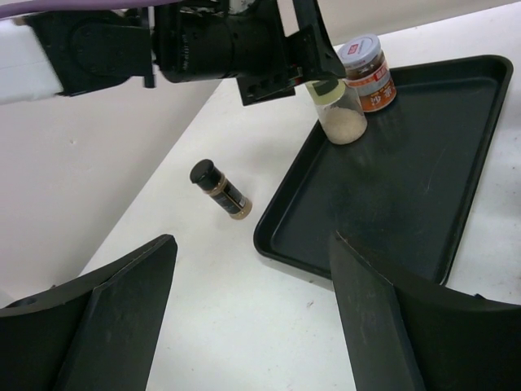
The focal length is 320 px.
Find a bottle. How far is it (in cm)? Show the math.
Position in the image: (340, 110)
Edges: (318, 117), (359, 101)
Span in pixels = √((359 - 318)² + (117 - 101)²) = 44 px
True span ≈ 6.2 cm
Depth = focal length · true span / span in pixels = 320 · 6.2 / 44 = 45.1 cm
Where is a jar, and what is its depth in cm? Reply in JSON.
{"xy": [370, 69], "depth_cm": 43.1}
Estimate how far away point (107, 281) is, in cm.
8.9
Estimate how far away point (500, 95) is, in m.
0.358
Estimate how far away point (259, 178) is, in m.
0.543
